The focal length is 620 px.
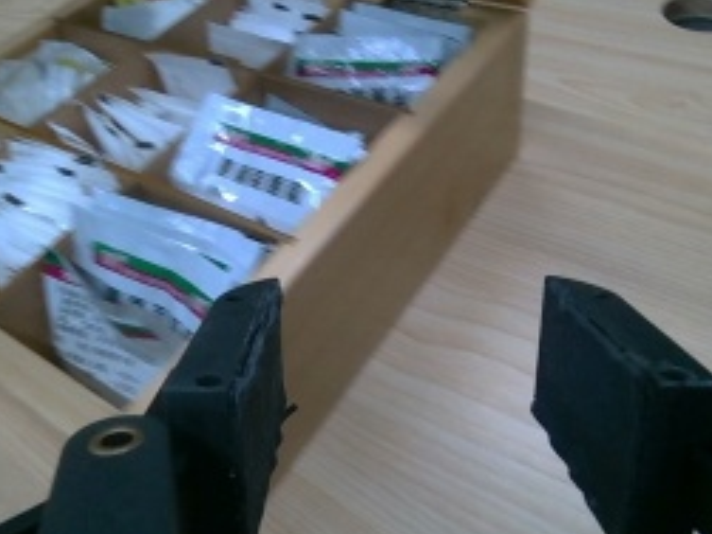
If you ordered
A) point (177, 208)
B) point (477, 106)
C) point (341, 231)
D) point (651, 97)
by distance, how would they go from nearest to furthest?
point (341, 231)
point (177, 208)
point (477, 106)
point (651, 97)

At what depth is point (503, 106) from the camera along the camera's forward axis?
0.875 ft

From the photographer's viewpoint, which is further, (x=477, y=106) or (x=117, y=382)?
(x=477, y=106)

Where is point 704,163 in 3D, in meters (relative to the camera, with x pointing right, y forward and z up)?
(0.162, 0.286, 0.048)

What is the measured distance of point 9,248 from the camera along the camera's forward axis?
0.216 metres

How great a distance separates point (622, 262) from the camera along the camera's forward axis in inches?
10.05

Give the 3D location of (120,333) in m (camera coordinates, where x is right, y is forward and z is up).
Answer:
(-0.075, 0.195, -0.021)

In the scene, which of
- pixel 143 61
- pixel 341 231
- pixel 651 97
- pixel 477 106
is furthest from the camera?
pixel 651 97

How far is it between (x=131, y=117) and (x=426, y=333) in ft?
0.480

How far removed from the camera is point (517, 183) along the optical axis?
295mm

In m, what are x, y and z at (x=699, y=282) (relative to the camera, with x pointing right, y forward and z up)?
(0.137, 0.244, -0.006)

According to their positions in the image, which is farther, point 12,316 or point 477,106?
point 477,106

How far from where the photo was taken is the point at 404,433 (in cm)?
21.9

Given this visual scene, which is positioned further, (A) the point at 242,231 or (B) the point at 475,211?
(B) the point at 475,211

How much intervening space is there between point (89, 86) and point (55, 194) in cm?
6.7

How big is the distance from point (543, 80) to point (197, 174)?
0.213 metres

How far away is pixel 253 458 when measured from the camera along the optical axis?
75 mm

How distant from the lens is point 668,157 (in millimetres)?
292

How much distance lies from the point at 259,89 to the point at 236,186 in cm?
5.7

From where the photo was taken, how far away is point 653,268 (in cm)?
25.1

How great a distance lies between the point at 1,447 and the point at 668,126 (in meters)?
0.332

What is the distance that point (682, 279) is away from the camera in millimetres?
246

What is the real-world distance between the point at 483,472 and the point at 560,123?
19.3cm
